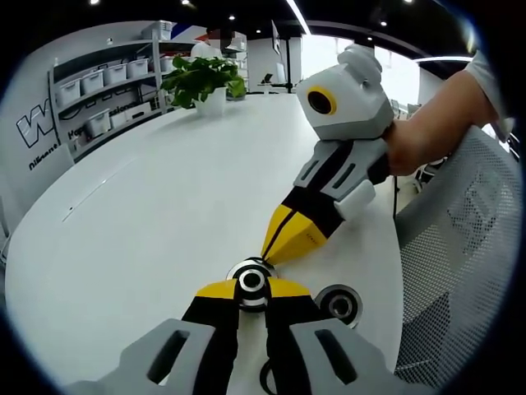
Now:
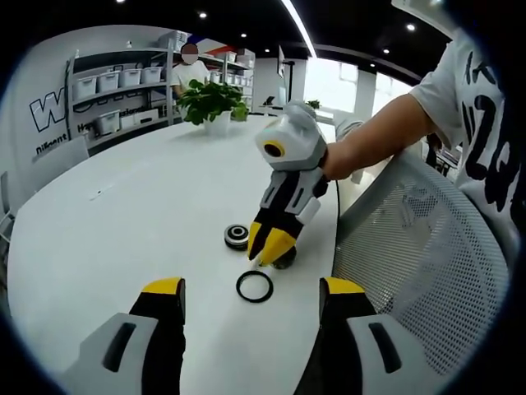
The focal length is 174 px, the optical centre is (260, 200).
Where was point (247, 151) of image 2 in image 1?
[251, 130]
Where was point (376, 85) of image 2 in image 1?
[375, 59]
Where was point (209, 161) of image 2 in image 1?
[203, 147]
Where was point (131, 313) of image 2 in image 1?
on the gripper
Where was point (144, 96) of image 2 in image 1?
[134, 91]
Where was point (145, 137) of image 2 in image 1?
[133, 130]
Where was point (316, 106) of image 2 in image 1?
hidden
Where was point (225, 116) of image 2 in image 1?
[219, 93]
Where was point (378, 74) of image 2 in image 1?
[376, 47]
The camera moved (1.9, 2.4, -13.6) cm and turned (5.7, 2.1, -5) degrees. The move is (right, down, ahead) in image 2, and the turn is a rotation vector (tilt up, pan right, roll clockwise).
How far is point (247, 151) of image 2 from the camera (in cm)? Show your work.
In image 1: (251, 130)
Lens distortion: small
Without the rotation = (251, 130) rotated by (-5.7, -2.1, 5) degrees = (250, 149)
Shift in x = 250 - 247 = 3 px, too small to triangulate
Depth by eye ~ 62.1 cm
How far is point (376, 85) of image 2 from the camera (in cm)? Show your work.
In image 1: (375, 59)
Lens distortion: too large to triangulate
Depth by eye ~ 347.6 cm
